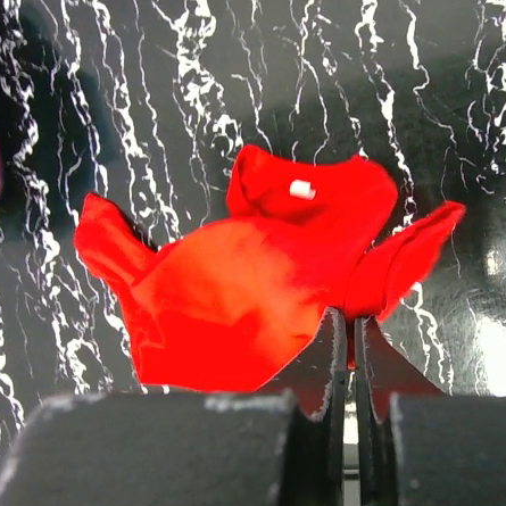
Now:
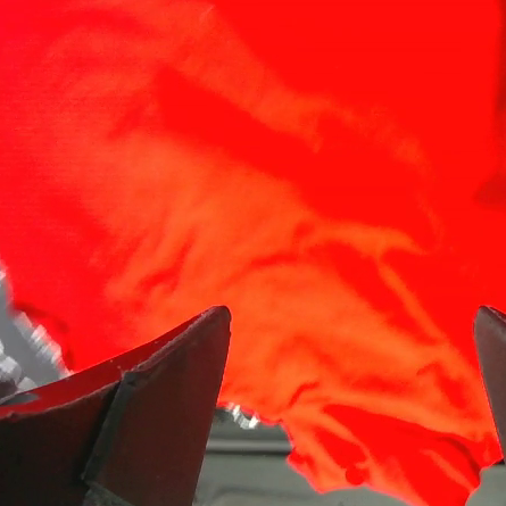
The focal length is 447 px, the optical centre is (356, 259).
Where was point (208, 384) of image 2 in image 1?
on the gripper
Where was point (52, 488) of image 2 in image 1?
on the gripper
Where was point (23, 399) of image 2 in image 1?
on the gripper
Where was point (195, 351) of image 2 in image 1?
on the gripper
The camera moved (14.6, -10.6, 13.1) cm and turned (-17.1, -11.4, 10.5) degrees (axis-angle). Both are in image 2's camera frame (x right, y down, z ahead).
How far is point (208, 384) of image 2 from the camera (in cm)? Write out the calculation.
Same point in image 1: it moves with the camera, so can't triangulate
Estimated depth ≈ 12.8 cm
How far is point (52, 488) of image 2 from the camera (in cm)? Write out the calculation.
Same point in image 1: it moves with the camera, so can't triangulate
Estimated depth ≈ 6.3 cm
